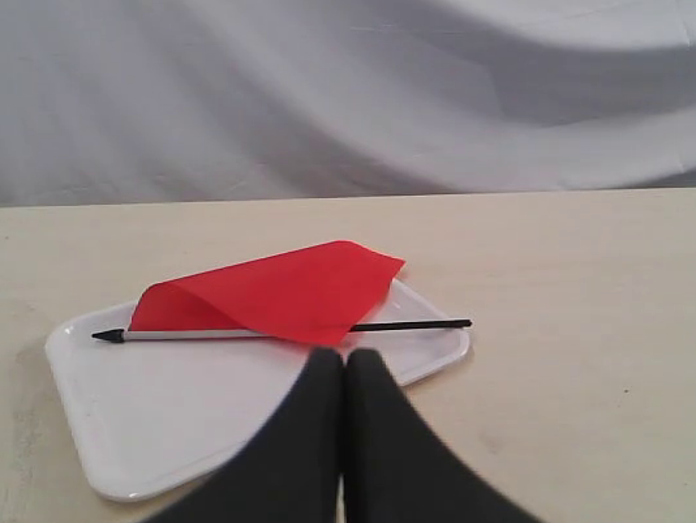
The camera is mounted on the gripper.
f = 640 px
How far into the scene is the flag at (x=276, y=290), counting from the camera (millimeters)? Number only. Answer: 518
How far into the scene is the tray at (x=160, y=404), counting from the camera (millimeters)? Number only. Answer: 425
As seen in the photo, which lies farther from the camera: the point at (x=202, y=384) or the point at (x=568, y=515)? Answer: point at (x=202, y=384)
